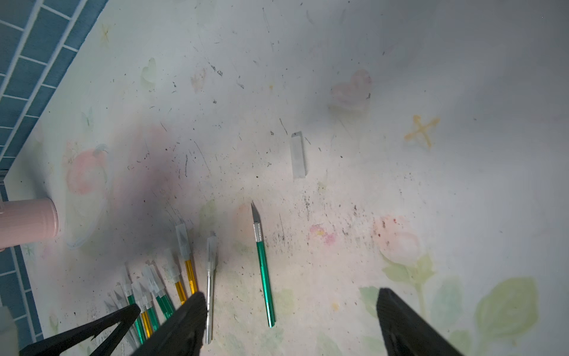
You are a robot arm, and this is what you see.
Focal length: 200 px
If the loose protective cap seen at (x=299, y=155) and the capped knives seen at (x=190, y=278) got mixed up and traded places, where would the capped knives seen at (x=190, y=278) sit relative to the loose protective cap seen at (x=299, y=155) afterward, left or right? Answer: Right
When packing items in order from the camera's right side to its left side, would the gripper be packed before the capped knives seen at (x=190, y=278)? Answer: Yes
